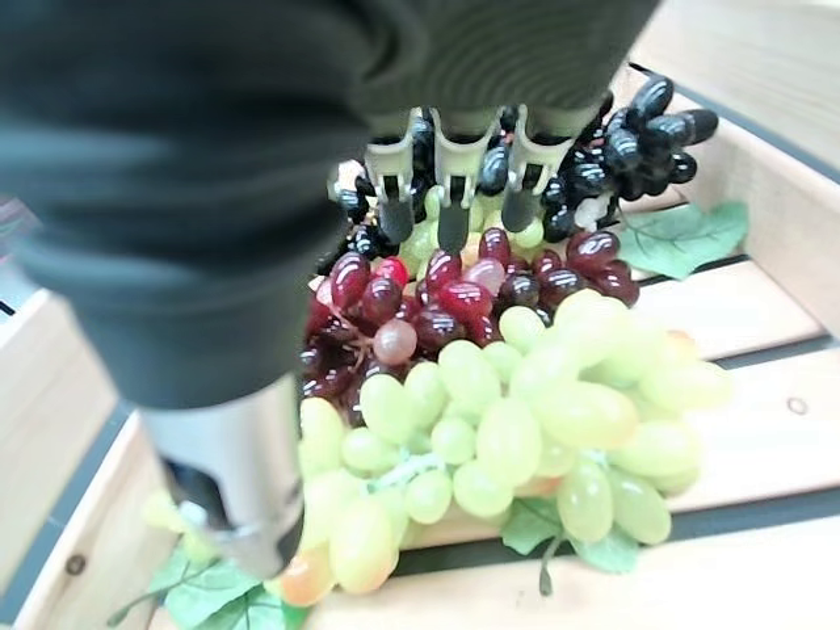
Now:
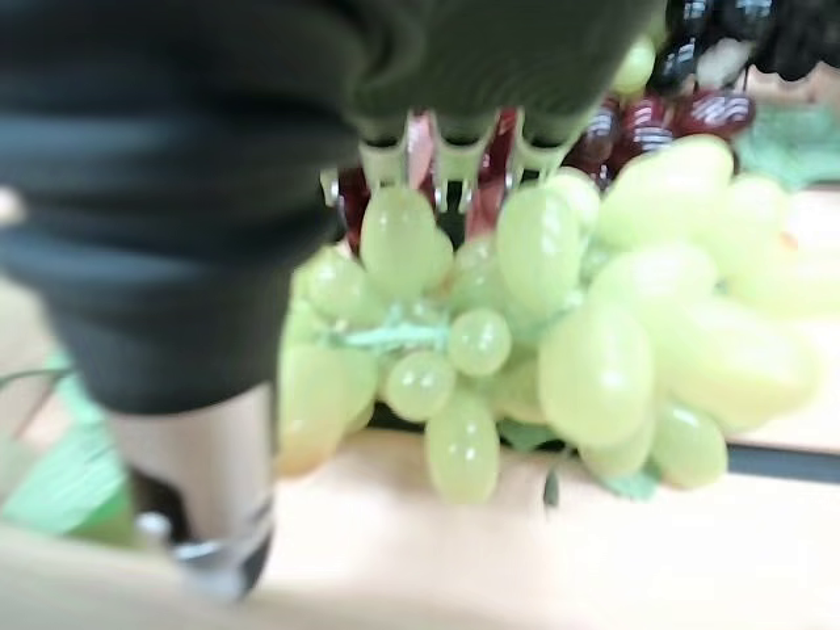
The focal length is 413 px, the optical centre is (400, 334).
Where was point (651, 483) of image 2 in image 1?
[631, 569]
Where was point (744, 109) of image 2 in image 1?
[609, 239]
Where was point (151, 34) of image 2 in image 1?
on the gripper
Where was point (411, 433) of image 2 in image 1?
[431, 578]
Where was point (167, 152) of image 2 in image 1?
on the gripper
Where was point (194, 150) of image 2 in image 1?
on the gripper
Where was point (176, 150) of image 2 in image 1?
on the gripper
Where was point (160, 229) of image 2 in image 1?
on the gripper
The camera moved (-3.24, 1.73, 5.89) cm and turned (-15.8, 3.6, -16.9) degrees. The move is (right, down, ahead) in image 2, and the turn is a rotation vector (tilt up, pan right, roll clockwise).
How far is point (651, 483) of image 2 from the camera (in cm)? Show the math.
In image 1: (631, 569)
Lens distortion: small
Corrected for the turn = (631, 569) rotated by (15.8, -3.6, 16.9) degrees = (522, 476)
Disparity in x = 522 - 651 = -129 px
Pixels from centre = 522 - 400 = 122 px
Depth = (focal length * move right - pixels from centre * move ahead) / disparity = (413 * (-3.24) - 122 * 5.89) / (-129) = (-1338.12 - 718.58) / (-129) = -2056.7 / (-129) = 15.9 cm
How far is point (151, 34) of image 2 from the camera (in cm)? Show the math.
In image 1: it moves with the camera, so can't triangulate
Depth ~ 3.9 cm
